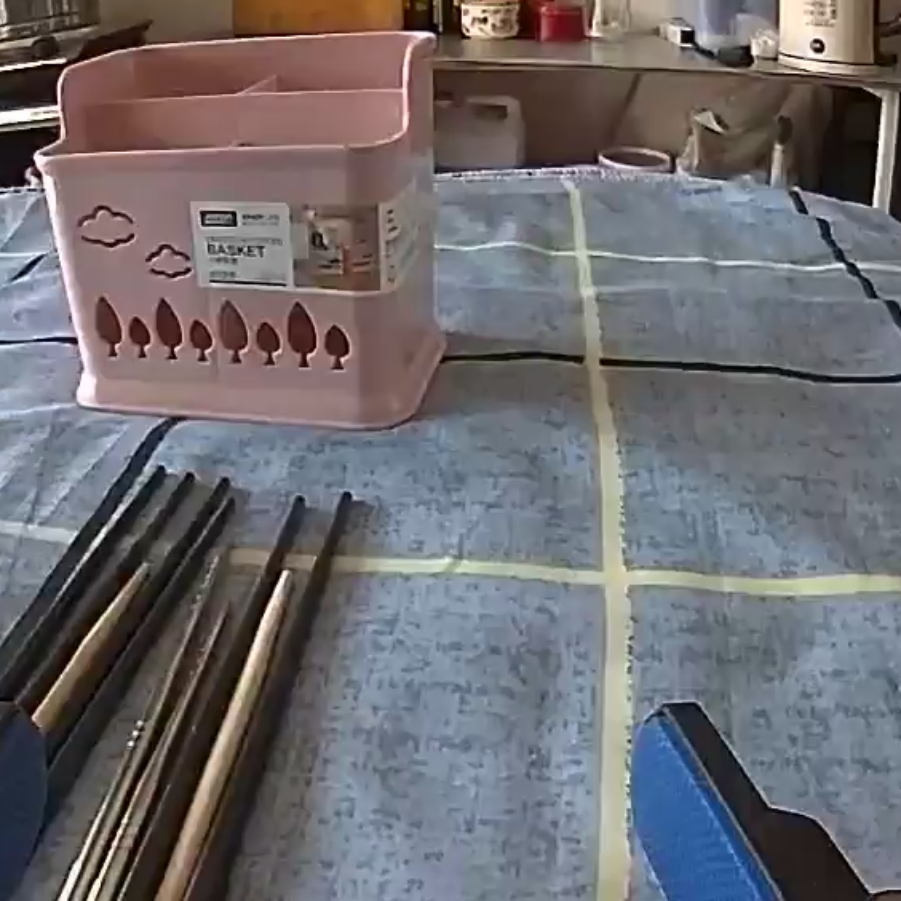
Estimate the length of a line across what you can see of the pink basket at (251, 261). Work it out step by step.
Physical size ≈ 14.8 cm
Edges: (57, 238), (432, 228)
Size in pixels = √((432 − 57)² + (238 − 228)²) = 375 px
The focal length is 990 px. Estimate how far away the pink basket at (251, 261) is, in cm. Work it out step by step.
Distance = focal length × physical size / size in pixels = 990 × 14.8 / 375 = 39.1 cm
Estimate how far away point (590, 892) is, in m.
0.188
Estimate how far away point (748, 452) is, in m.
0.334
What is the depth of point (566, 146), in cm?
164.0
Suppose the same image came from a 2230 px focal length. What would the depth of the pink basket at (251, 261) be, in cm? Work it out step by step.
Distance = focal length × physical size / size in pixels = 2230 × 14.8 / 375 = 88.0 cm
